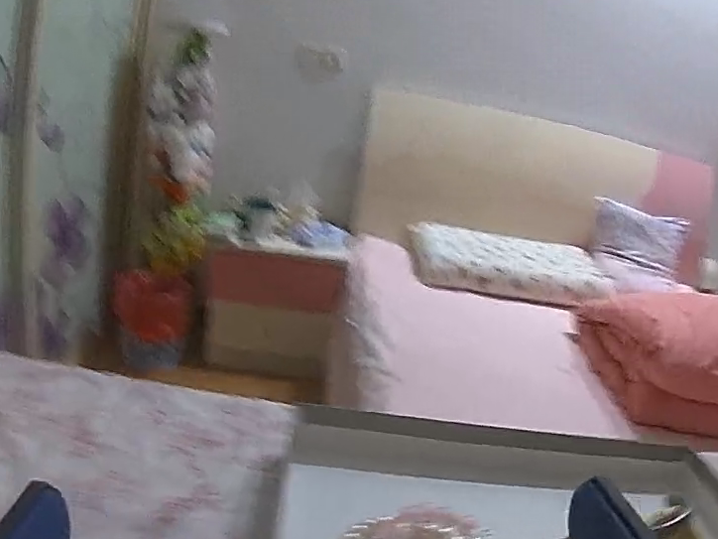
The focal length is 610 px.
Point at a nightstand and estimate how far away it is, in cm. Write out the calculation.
Position in the image: (271, 292)
Edge pixels: (265, 371), (279, 240)
Size in the image = sqrt((279 - 265)^2 + (371 - 240)^2) = 132 px
Actual size: about 46.3 cm
Distance from the camera = focal length * actual size / size in the image = 610 * 46.3 / 132 = 214.0 cm
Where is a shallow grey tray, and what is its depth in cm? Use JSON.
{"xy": [353, 467], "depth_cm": 41.2}
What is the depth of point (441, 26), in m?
2.061
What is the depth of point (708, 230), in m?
2.200
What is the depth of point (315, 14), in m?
2.059
